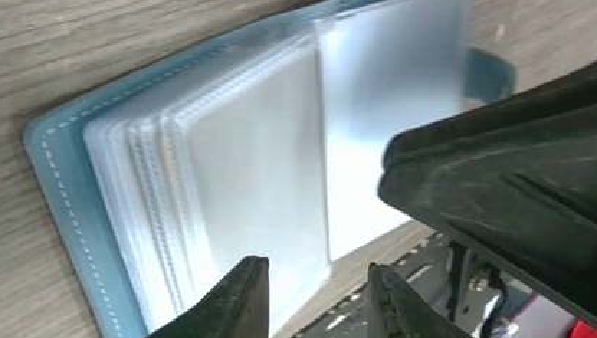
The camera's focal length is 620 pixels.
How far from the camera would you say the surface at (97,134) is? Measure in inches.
5.7 in

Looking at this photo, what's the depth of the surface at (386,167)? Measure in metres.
0.182 m

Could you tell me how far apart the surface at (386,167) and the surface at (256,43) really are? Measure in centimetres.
5.1 cm

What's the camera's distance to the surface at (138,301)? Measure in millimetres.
173 mm

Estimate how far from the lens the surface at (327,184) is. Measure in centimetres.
21.3 cm

